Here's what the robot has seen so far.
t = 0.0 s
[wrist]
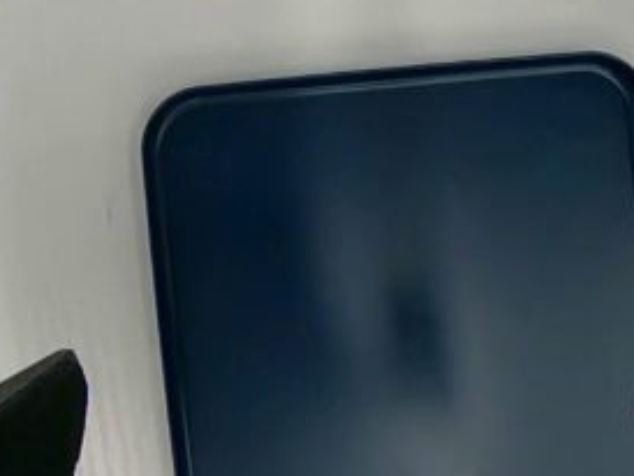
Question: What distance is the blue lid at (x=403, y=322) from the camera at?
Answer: 33.3 cm.

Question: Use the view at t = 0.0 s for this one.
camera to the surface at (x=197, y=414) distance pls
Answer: 33.3 cm.

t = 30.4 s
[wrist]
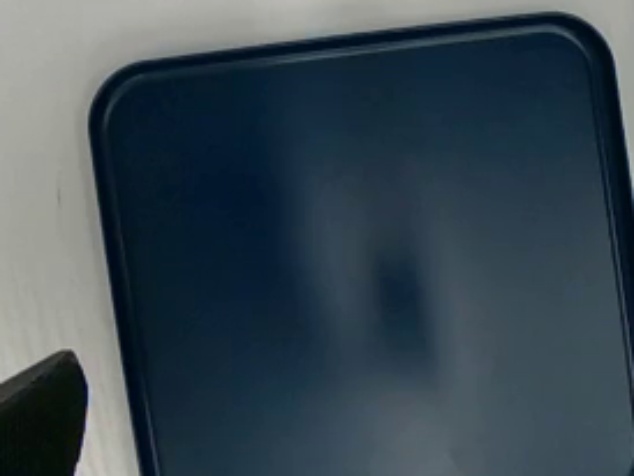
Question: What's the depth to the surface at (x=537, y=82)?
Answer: 32.4 cm.

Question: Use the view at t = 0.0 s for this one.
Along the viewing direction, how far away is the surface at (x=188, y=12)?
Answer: 33.8 cm.

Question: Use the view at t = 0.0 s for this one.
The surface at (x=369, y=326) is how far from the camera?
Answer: 33.3 cm.

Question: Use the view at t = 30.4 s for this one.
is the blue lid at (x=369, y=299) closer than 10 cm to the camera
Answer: No.

